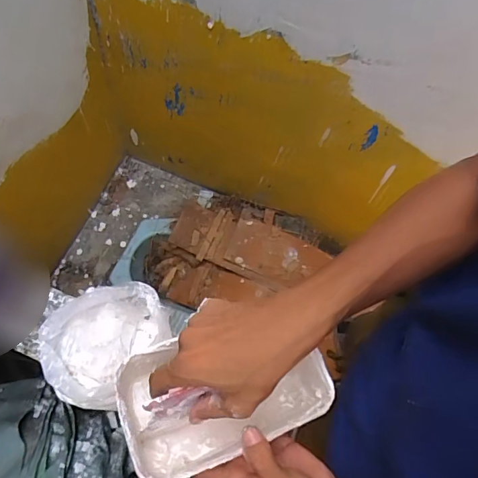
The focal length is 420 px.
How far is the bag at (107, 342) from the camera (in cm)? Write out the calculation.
Edges: (38, 336), (171, 336)
Actual size ≈ 17.6 cm
Apparent size = 171 - 38 = 133 px
Distance = focal length × actual size / apparent size = 420 × 17.6 / 133 = 55.6 cm
